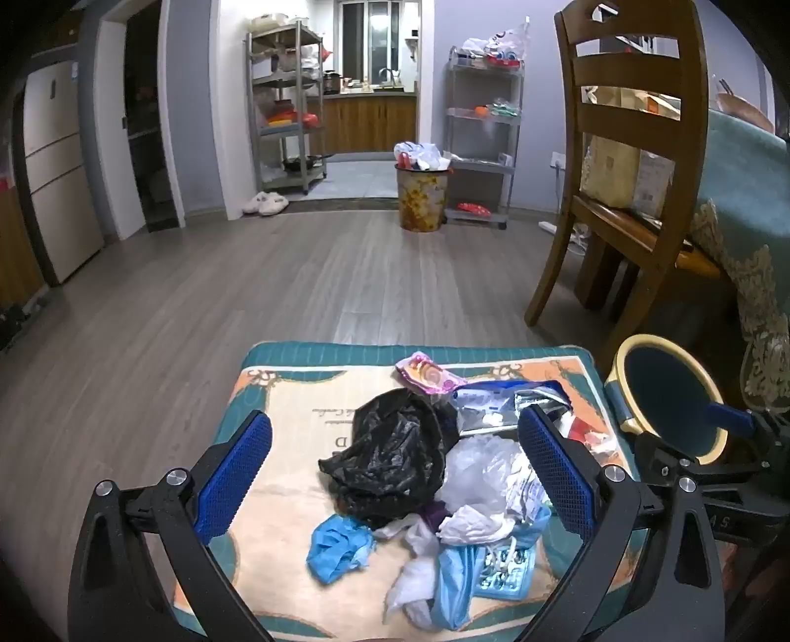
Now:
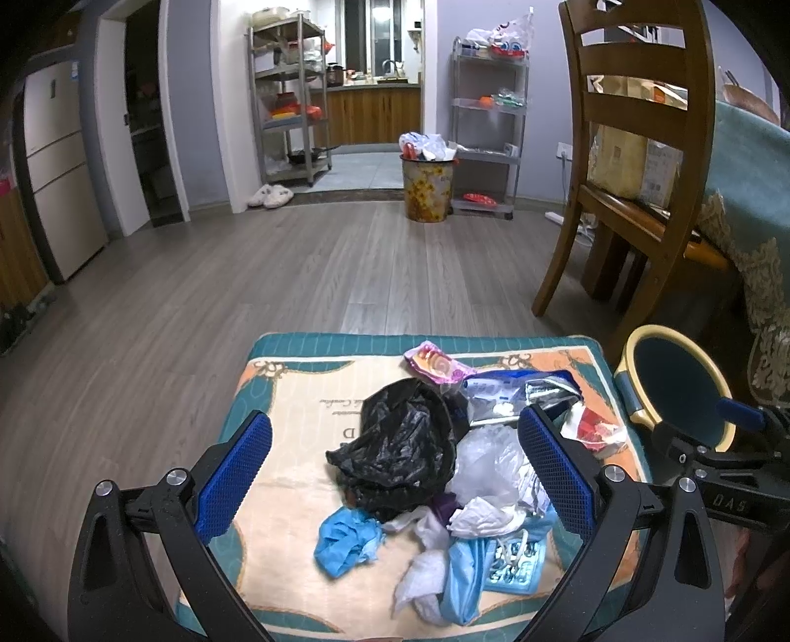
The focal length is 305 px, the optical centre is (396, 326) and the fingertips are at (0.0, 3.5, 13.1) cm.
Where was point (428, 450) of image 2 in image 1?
[418, 459]
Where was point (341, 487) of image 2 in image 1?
[333, 495]
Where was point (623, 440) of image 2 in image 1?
[613, 448]
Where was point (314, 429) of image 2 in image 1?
[306, 438]
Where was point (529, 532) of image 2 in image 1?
[517, 539]
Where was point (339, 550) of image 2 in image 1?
[331, 557]
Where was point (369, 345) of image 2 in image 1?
[362, 355]
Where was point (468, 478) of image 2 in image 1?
[457, 487]
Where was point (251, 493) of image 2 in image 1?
[248, 495]
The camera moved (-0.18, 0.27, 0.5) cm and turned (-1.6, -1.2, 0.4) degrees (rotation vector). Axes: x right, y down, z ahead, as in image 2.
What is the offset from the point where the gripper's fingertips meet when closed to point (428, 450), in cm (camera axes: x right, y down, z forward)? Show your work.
Same point in image 1: (418, 459)
Lens distortion: small
Without the rotation = (418, 459) rotated by (1.6, 1.2, -0.4) degrees = (425, 449)
Disparity in x = 425 − 428 = -3 px, too small to triangulate
Depth by eye ≈ 23.2 cm
Right of the camera ≈ 2.6 cm
Down from the camera ≈ 10.1 cm
Offset = (right, down, depth) − fingertips = (2.6, 10.1, 23.2) − (0.0, 3.5, 13.1) = (2.6, 6.6, 10.1) cm
Between the fingers? no
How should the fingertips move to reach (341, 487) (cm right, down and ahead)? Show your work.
Same point in image 1: (333, 495)
Lens distortion: too large to triangulate
Depth by eye ≈ 26.2 cm
Right of the camera ≈ -5.3 cm
Down from the camera ≈ 15.6 cm
Offset = (right, down, depth) − fingertips = (-5.3, 15.6, 26.2) − (0.0, 3.5, 13.1) = (-5.3, 12.1, 13.1) cm
Between the fingers? no
